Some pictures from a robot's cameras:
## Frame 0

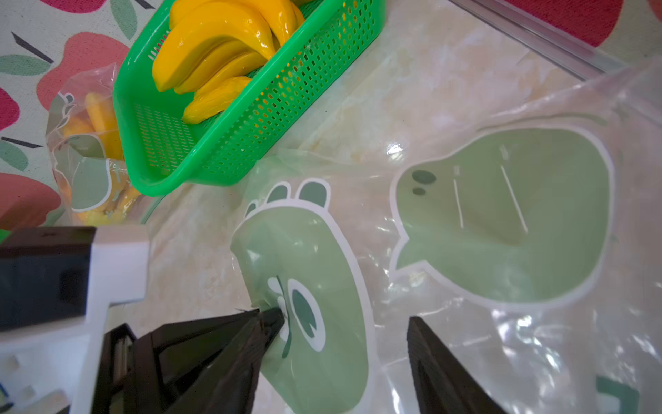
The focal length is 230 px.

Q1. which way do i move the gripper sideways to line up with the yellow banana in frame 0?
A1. left

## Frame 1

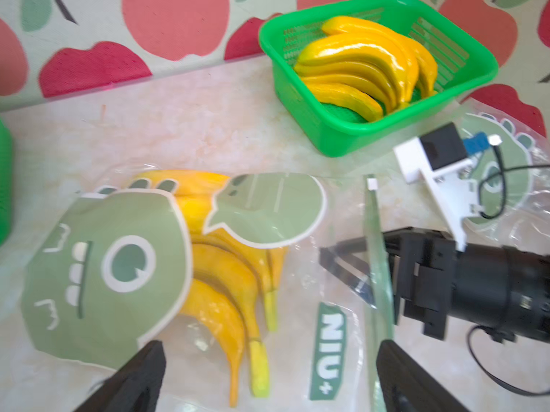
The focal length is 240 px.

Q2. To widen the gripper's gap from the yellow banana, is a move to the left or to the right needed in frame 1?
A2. left

